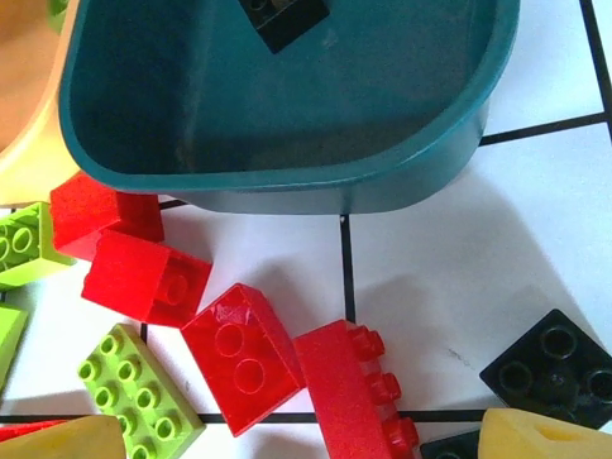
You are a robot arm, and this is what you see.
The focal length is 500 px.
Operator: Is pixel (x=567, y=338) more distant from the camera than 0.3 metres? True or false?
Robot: False.
